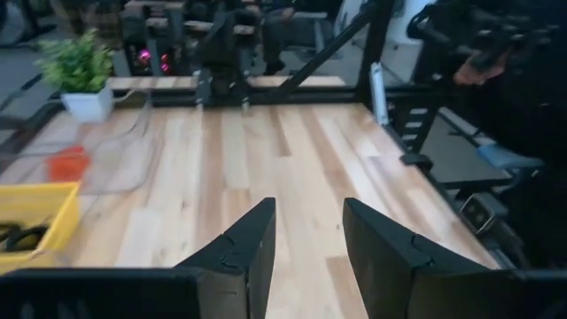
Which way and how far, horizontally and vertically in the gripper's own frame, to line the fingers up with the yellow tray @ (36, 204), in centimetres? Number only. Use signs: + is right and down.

-34.2, 12.5

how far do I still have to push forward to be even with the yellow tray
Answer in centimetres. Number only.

23.8

